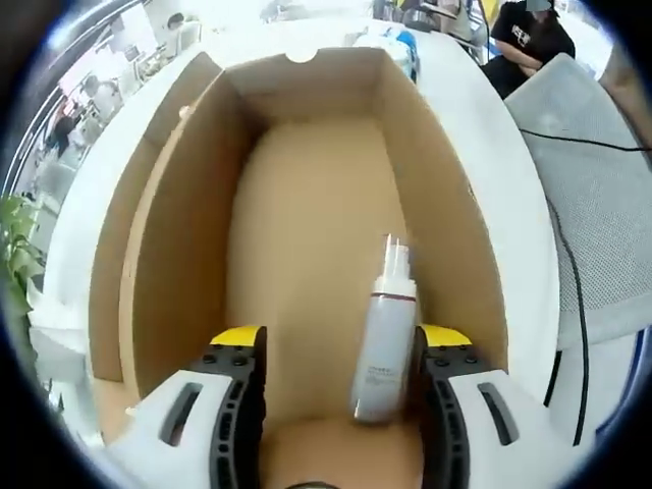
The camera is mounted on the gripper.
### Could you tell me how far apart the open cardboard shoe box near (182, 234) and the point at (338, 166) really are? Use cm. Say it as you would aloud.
fourteen centimetres

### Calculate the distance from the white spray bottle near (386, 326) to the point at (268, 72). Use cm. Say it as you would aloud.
twenty-two centimetres

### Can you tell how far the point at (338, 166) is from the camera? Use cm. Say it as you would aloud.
nineteen centimetres

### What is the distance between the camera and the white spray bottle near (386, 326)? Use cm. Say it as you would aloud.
ten centimetres

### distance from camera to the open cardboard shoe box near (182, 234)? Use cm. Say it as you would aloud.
eleven centimetres

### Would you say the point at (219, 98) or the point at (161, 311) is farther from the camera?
the point at (219, 98)

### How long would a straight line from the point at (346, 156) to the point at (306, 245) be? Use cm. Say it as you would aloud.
nine centimetres

